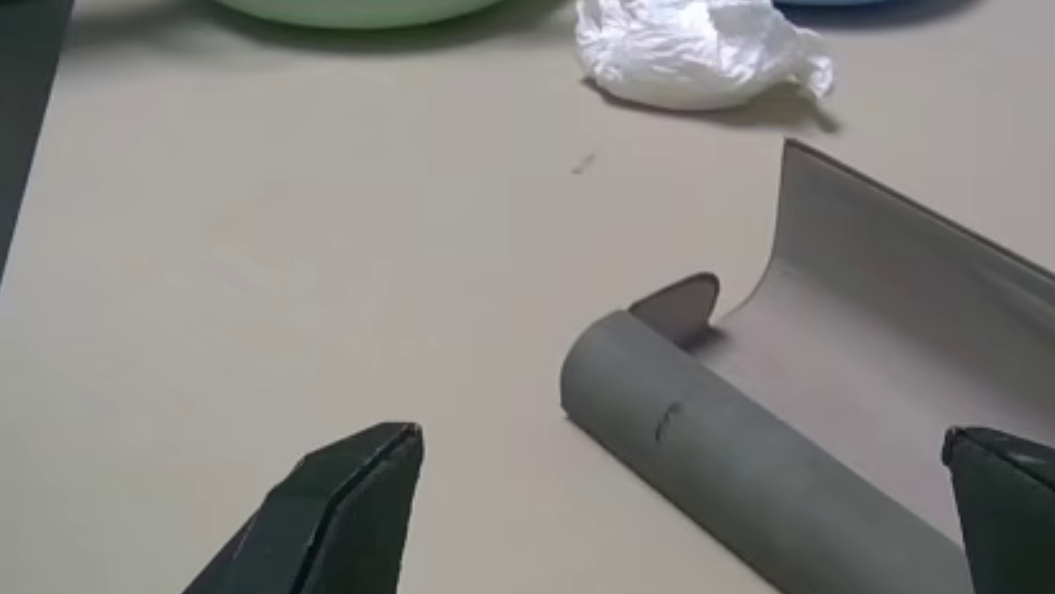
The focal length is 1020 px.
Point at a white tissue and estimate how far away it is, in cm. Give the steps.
Pixel: (702, 44)
Endpoints: (580, 44), (786, 22)
Size in pixels = sqrt((786 - 580)^2 + (44 - 22)^2) = 207 px
Physical size ≈ 7.8 cm
Depth = focal length * physical size / size in pixels = 1020 * 7.8 / 207 = 38.4 cm
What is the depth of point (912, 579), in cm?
20.5
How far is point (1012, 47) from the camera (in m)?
0.449
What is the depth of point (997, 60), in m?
0.437
